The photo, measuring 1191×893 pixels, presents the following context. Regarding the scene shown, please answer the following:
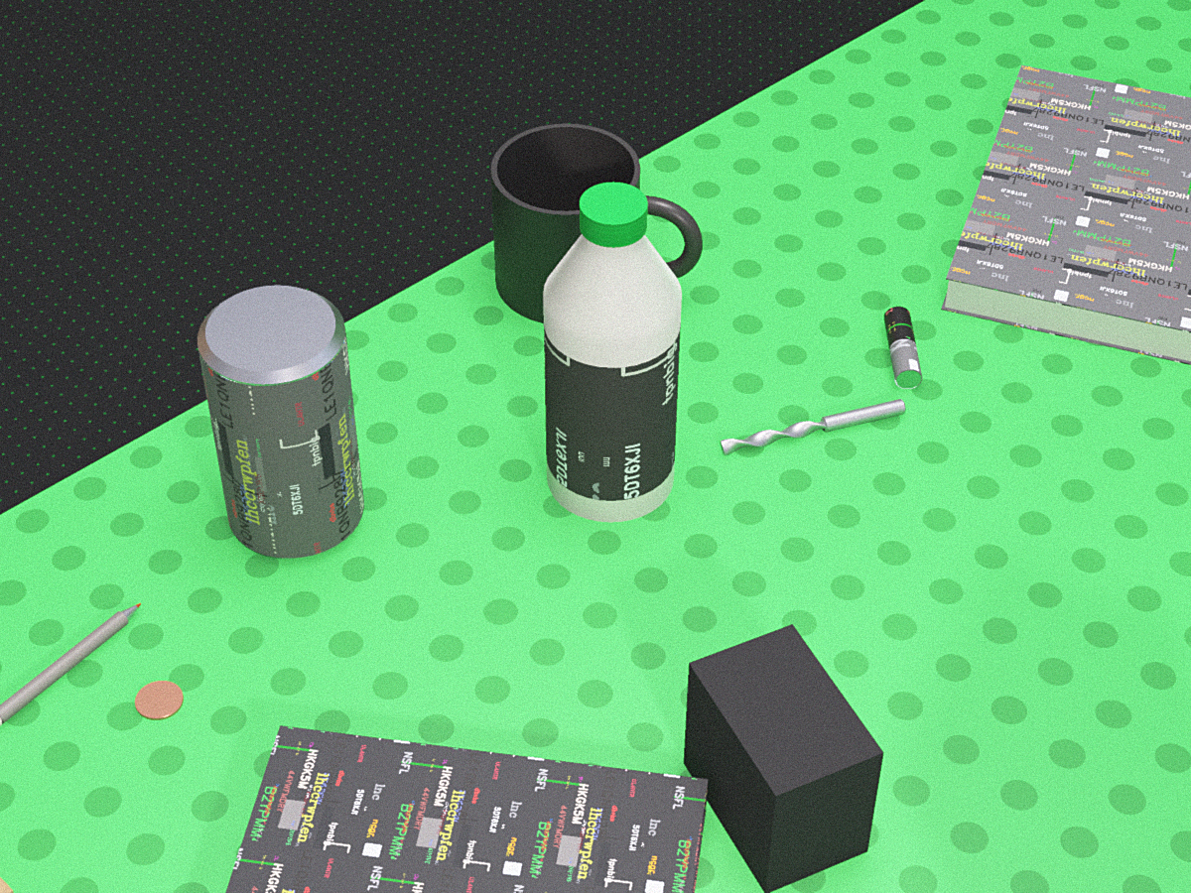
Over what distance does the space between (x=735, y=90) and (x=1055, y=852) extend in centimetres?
190.4

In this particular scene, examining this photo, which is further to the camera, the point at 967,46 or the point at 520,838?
the point at 967,46

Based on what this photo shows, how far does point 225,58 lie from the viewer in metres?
2.734

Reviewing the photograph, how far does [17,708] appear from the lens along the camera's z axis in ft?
3.064

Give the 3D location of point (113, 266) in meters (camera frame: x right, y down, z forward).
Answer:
(-0.558, -0.209, 2.433)

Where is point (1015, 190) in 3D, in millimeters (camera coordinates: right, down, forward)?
(235, -143, 1173)

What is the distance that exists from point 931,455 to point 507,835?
32.1cm

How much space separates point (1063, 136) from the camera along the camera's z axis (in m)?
1.209

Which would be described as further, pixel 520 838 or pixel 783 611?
pixel 783 611

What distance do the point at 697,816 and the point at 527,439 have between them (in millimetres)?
261

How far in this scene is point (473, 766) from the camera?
0.887 metres

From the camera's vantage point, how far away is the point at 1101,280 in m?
1.118

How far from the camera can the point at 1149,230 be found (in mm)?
1148

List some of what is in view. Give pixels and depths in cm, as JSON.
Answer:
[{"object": "can", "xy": [283, 420], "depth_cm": 93.5}, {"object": "coin", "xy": [159, 701], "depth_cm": 94.1}]

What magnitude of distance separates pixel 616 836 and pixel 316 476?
22.6 cm

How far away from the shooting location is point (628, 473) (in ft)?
3.281

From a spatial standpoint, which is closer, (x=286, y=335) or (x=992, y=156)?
(x=286, y=335)

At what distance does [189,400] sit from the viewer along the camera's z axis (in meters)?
2.274
